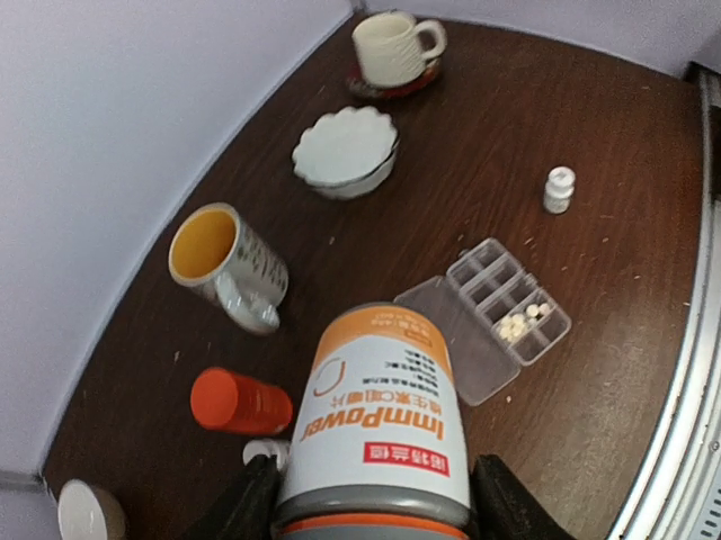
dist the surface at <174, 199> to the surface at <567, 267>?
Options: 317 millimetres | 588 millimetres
588 millimetres
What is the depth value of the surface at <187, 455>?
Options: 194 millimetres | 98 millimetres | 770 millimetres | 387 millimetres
387 millimetres
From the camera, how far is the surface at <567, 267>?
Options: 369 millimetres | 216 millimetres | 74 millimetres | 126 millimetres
369 millimetres
